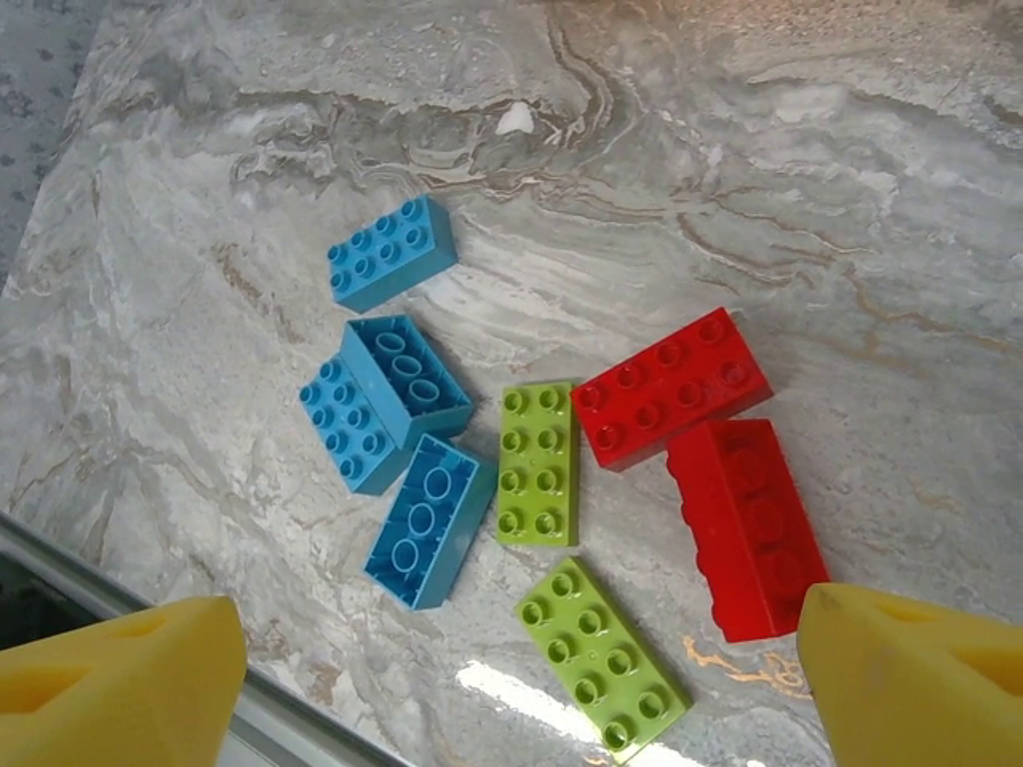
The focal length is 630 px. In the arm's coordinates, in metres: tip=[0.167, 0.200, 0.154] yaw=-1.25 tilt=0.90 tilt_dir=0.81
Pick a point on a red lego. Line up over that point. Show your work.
Red lego: at (758, 558)
Going straight down, the gripper lands at: (712, 601)
Error right in the image ≈ 0.015 m
Error up in the image ≈ 0.012 m
Image right, in the arm's axes = (cos(yaw), sin(yaw)) = (cos(-1.25), sin(-1.25)) = (0.315, -0.949)
Image up, in the arm's axes = (-sin(yaw), cos(yaw)) = (0.949, 0.315)
Move = error right · image right + error up · image up = 0.015 · (0.315, -0.949) + 0.012 · (0.949, 0.315) = (0.016, -0.010) m
Goal = tip + move = (0.167, 0.200) + (0.016, -0.010) = (0.183, 0.190) m
Length of the move = √(0.016² + (-0.010)²) = 0.019 m
Already lined up (within 0.02 m)? 0.019 < 0.02, so yes
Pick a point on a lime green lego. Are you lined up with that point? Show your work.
Lime green lego: at (601, 663)
Going straight down, the gripper lands at: (712, 601)
Error right in the image ≈ -0.045 m
Error up in the image ≈ -0.021 m
Image right, in the arm's axes = (cos(yaw), sin(yaw)) = (cos(-1.25), sin(-1.25)) = (0.315, -0.949)
Image up, in the arm's axes = (-sin(yaw), cos(yaw)) = (0.949, 0.315)
Move = error right · image right + error up · image up = -0.045 · (0.315, -0.949) + (-0.021) · (0.949, 0.315) = (-0.034, 0.036) m
Goal = tip + move = (0.167, 0.200) + (-0.034, 0.036) = (0.133, 0.236) m
Length of the move = √((-0.034)² + 0.036²) = 0.050 m
Lined up (within 0.02 m)? 0.050 ≥ 0.02, so no
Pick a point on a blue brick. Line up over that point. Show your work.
Blue brick: at (406, 246)
Going straight down, the gripper lands at: (712, 601)
Error right in the image ≈ -0.124 m
Error up in the image ≈ 0.160 m
Image right, in the arm's axes = (cos(yaw), sin(yaw)) = (cos(-1.25), sin(-1.25)) = (0.315, -0.949)
Image up, in the arm's axes = (-sin(yaw), cos(yaw)) = (0.949, 0.315)
Move = error right · image right + error up · image up = -0.124 · (0.315, -0.949) + 0.160 · (0.949, 0.315) = (0.113, 0.168) m
Goal = tip + move = (0.167, 0.200) + (0.113, 0.168) = (0.280, 0.368) m
Length of the move = √(0.113² + 0.168²) = 0.202 m
Already lined up (within 0.02 m)? 0.202 ≥ 0.02, so no
